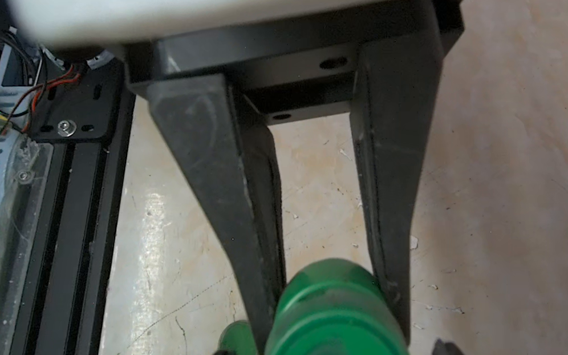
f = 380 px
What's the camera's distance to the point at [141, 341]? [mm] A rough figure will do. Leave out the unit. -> 331
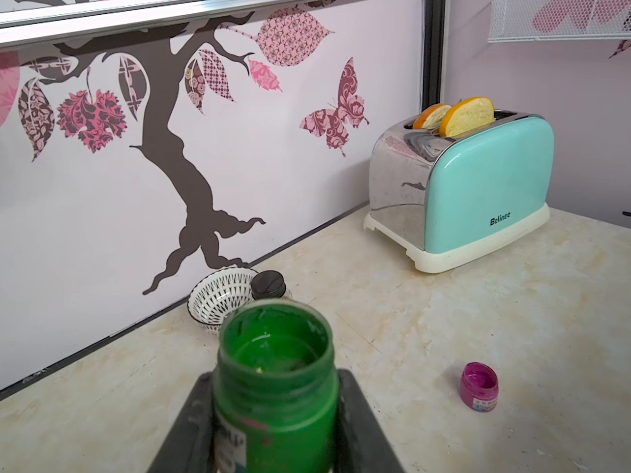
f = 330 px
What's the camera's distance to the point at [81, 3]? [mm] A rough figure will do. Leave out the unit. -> 342
